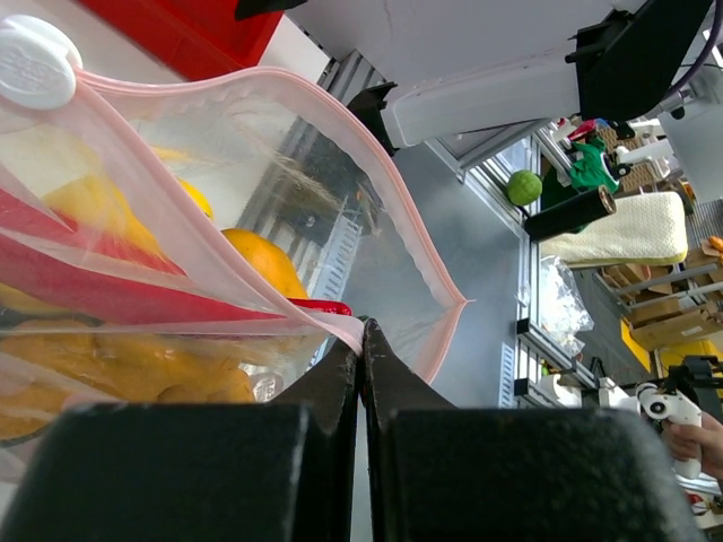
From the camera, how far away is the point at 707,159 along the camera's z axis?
0.882m

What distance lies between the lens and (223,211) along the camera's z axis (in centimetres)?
47.9

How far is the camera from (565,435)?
0.109 feet

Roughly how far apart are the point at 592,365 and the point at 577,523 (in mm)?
3376

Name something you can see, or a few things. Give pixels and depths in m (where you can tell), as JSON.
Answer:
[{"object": "white slider", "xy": [36, 63]}, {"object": "pink zipper strip", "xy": [282, 311], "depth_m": 0.109}]

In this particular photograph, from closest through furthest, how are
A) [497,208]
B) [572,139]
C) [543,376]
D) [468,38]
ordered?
[468,38] < [543,376] < [497,208] < [572,139]

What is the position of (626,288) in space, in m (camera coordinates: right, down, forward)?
(2.221, 0.119, 3.728)

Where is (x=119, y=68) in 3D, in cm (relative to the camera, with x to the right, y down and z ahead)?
(-26.0, -21.7, 46.1)

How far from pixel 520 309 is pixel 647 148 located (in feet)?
2.560

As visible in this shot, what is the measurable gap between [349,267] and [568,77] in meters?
0.327

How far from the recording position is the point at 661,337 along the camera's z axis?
3.737m

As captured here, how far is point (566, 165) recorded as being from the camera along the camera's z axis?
1310 millimetres

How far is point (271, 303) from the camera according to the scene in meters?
0.109

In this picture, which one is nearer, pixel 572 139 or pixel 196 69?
pixel 196 69

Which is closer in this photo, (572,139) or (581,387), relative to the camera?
(581,387)

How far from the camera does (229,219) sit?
0.483 meters

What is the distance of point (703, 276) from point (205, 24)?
13.700 ft

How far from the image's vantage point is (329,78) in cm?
71.5
